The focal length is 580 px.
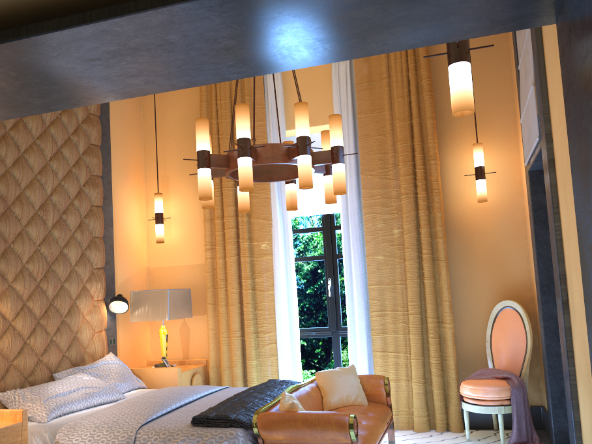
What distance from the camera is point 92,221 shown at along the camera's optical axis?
17.4 ft

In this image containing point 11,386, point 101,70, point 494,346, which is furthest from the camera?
point 494,346

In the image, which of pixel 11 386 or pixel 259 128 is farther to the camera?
pixel 259 128

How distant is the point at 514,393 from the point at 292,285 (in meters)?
2.26

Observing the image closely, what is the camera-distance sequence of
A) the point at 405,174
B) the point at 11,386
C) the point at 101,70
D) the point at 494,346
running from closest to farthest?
1. the point at 101,70
2. the point at 11,386
3. the point at 494,346
4. the point at 405,174

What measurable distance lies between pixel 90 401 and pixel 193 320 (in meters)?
1.92

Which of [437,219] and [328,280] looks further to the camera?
[328,280]

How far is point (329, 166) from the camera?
420 cm

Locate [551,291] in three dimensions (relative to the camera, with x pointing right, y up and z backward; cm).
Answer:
(195, -53, -441)

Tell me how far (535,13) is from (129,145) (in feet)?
16.8

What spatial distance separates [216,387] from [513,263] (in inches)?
113

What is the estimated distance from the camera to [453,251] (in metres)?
5.43

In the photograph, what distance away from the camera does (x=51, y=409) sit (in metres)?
3.93

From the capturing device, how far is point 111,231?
5.65 m

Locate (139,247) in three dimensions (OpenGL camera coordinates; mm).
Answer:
(-1686, -276, -6223)

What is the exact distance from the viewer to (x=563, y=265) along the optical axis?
3.43m

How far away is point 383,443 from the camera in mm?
4815

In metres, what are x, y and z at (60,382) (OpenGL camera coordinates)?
(-1.81, -1.23, -4.38)

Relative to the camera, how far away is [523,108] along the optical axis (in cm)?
431

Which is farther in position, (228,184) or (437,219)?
(228,184)

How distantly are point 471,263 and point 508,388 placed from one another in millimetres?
1247

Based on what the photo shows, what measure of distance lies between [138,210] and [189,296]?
1.15 meters

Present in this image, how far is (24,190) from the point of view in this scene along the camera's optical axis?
15.0ft
